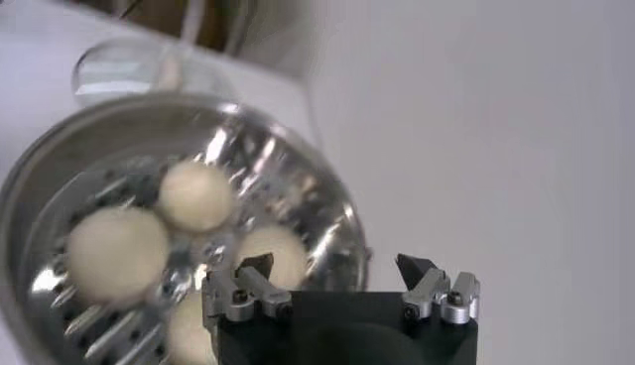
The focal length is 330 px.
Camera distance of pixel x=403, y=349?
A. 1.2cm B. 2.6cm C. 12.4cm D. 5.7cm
C
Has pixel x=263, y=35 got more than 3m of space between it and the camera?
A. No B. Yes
A
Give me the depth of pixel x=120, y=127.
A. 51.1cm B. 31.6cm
B
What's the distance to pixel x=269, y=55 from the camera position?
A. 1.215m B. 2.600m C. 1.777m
A
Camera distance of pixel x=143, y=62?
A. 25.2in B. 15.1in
A
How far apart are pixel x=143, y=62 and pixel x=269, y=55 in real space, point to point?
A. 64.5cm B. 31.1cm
A
